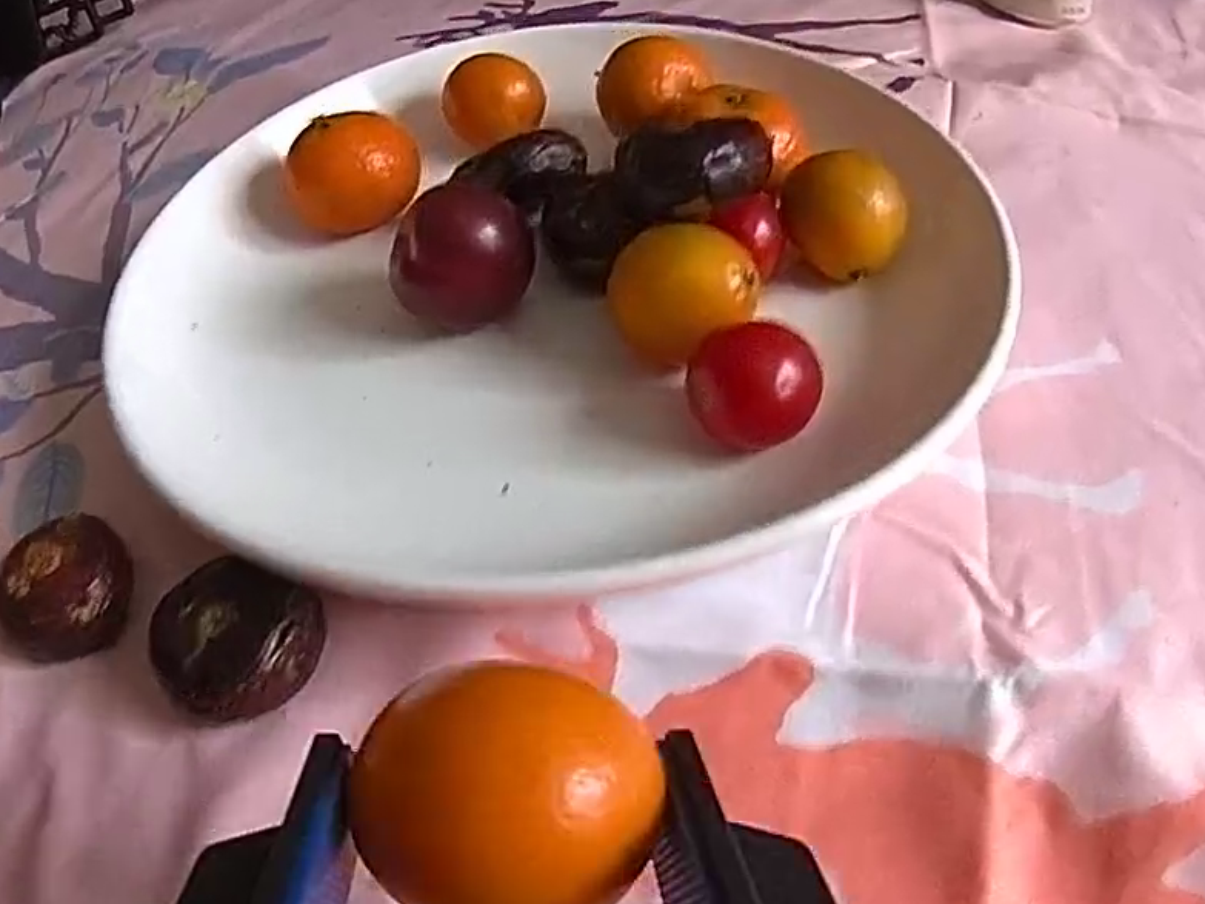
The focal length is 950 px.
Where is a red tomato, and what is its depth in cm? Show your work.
Position in the image: (757, 373)
Edges: (692, 406), (819, 364)
Apparent size = sqrt((819 - 692)**2 + (406 - 364)**2) = 134 px
Physical size ~ 3.1 cm
Depth = focal length * physical size / apparent size = 950 * 3.1 / 134 = 22.0 cm
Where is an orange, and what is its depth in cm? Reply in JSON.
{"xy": [510, 796], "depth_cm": 9.9}
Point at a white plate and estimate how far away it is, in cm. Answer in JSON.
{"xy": [356, 450], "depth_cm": 24.2}
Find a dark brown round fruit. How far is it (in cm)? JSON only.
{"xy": [236, 636], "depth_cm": 19.7}
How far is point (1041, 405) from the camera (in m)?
0.220
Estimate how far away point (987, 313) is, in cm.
20.5
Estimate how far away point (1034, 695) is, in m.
0.173
